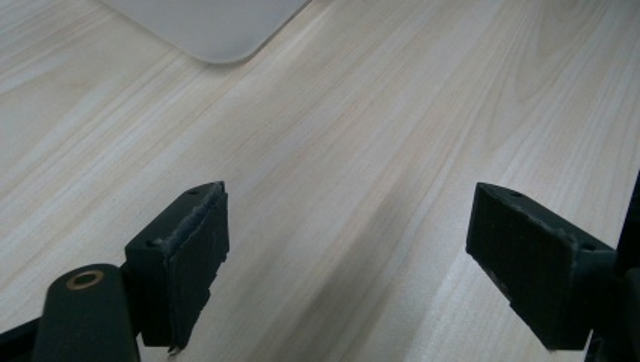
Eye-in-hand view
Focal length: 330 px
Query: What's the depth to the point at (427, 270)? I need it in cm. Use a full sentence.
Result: The camera is separated from the point at (427, 270) by 13.5 cm.
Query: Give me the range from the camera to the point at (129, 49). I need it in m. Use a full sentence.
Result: Relative to the camera, the point at (129, 49) sits at a depth of 0.161 m.
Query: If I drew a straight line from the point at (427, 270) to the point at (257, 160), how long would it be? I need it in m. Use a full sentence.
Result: Going straight from the point at (427, 270) to the point at (257, 160) covers 0.087 m.
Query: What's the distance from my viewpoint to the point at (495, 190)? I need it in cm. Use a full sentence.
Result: The camera is separated from the point at (495, 190) by 8.1 cm.
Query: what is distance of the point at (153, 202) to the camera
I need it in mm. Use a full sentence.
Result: The point at (153, 202) has a depth from the camera of 133 mm.
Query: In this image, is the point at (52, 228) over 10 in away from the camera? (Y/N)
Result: N.
